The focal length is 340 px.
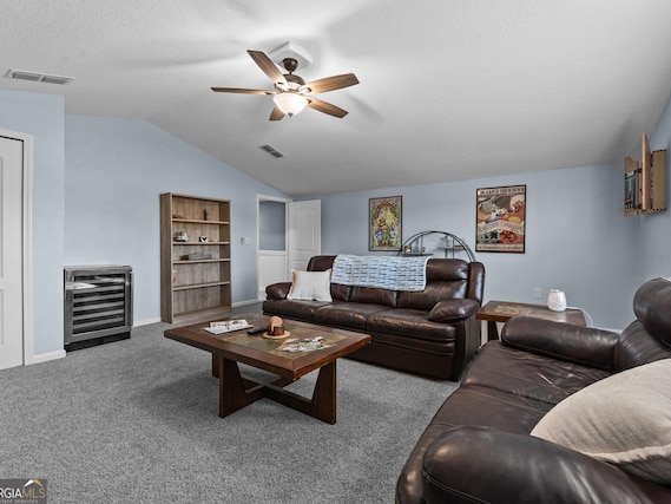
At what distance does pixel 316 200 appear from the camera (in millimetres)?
6560

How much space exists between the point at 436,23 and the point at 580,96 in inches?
63.4

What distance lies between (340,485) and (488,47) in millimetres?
3031

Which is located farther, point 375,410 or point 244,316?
point 244,316

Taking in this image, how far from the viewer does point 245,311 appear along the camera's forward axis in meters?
5.71

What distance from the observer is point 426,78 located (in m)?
3.02

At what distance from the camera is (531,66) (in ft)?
8.77

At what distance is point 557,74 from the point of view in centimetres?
272

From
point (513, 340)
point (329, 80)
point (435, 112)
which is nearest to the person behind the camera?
point (513, 340)

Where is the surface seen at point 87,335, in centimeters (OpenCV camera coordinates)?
(-266, 90, 375)

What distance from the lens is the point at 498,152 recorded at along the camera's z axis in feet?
13.4

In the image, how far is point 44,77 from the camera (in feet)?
9.81

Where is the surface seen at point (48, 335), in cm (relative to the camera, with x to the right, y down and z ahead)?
(-276, 81, 338)

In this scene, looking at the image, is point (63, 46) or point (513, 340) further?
point (63, 46)

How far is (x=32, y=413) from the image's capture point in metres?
2.27

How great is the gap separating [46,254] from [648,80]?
5495mm

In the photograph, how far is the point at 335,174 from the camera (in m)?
5.50

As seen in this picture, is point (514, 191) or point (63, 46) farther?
point (514, 191)

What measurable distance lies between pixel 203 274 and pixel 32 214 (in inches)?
101

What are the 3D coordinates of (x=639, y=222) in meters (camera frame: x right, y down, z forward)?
(3.48, -0.34, 3.72)

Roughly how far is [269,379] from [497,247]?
361 cm

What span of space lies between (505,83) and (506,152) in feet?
4.39

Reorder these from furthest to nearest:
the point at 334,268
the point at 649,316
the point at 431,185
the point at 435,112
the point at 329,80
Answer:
the point at 431,185 > the point at 334,268 > the point at 435,112 > the point at 329,80 > the point at 649,316
